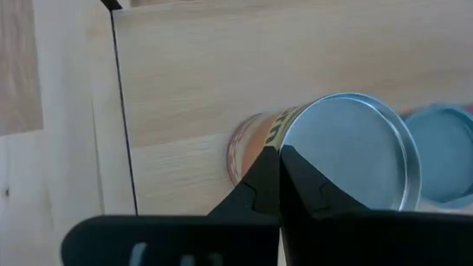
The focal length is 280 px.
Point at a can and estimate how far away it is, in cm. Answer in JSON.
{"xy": [449, 133], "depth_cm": 17.5}
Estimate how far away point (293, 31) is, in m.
0.232
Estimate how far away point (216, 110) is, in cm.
21.7
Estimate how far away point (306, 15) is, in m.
0.235
